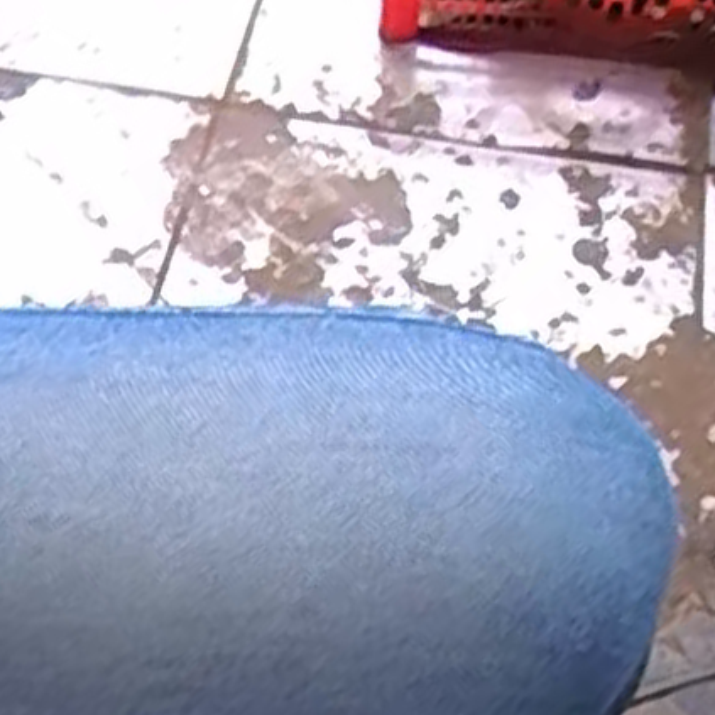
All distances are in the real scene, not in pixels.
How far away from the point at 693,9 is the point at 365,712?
2.712ft

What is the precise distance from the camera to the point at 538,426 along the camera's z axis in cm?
32.6

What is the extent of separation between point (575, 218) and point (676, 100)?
142mm

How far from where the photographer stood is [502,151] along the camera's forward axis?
1.012 m

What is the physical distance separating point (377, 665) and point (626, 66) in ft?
2.736

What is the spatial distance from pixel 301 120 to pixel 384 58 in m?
0.099

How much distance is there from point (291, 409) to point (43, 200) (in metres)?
0.719

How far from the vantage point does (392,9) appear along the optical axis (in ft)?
3.427

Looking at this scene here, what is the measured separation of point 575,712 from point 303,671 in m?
0.070

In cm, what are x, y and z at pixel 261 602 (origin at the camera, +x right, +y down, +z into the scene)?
(-2.2, 5.5, 30.1)

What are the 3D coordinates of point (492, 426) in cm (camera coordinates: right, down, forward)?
(3.3, 1.7, 32.2)

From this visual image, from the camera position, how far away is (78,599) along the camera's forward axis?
30.5 centimetres

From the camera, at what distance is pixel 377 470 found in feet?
1.016

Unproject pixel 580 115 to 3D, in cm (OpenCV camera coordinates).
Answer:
(17.8, -19.2, 102.9)

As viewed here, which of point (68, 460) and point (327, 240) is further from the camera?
point (327, 240)

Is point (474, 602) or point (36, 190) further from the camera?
point (36, 190)

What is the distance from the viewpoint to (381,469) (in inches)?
12.19

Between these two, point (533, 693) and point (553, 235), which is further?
point (553, 235)

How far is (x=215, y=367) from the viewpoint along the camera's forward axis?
1.085 ft

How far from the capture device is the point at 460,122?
1.035 m

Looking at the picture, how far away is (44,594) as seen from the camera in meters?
0.306
